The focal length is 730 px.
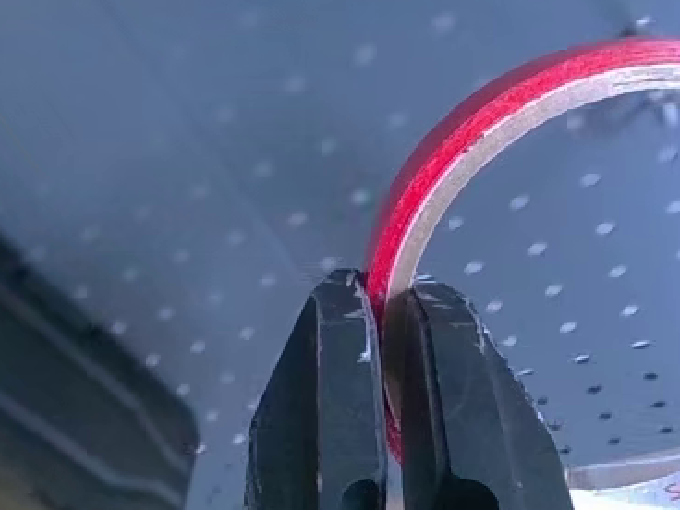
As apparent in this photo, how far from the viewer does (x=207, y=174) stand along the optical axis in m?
0.246

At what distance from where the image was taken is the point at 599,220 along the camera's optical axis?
264mm

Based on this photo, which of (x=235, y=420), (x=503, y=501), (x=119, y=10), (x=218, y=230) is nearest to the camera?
(x=503, y=501)

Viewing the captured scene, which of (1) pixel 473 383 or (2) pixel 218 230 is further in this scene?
(2) pixel 218 230

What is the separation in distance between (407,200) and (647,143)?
152 millimetres

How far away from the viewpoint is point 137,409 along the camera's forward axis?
11.53 inches

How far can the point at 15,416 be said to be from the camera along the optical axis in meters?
0.236

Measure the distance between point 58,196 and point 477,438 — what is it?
0.673 ft

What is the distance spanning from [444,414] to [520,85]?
0.185ft

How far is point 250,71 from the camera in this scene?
0.219 m

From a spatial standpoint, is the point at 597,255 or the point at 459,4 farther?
the point at 597,255

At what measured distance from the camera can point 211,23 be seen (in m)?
0.208

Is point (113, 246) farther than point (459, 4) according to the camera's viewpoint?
Yes

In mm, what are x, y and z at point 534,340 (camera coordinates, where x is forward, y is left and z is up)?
(310, -82, -36)

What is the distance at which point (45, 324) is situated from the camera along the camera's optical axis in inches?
10.31

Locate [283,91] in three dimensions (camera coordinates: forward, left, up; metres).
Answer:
(0.225, 0.017, 0.051)

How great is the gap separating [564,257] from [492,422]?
20.0 centimetres

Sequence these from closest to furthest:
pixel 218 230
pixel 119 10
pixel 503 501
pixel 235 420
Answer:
pixel 503 501 → pixel 119 10 → pixel 218 230 → pixel 235 420

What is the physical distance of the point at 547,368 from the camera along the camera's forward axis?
0.324 meters

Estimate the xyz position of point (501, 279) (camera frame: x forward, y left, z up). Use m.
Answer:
(0.283, -0.062, -0.009)

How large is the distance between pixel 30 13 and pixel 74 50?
0.051 ft

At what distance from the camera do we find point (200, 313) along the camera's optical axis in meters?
0.292

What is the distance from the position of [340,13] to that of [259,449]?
0.500ft
